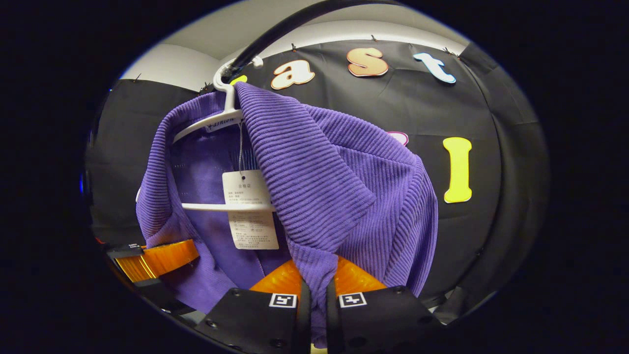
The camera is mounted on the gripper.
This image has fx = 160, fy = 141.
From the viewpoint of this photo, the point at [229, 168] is 13.4 cm away.
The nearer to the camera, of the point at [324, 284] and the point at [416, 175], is the point at [324, 284].
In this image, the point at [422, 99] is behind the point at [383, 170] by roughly 34.5 cm.
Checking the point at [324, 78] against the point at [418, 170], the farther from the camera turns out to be the point at [324, 78].
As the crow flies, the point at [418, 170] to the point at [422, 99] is 62.9 cm.
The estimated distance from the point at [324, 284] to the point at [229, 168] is 13.5 cm.
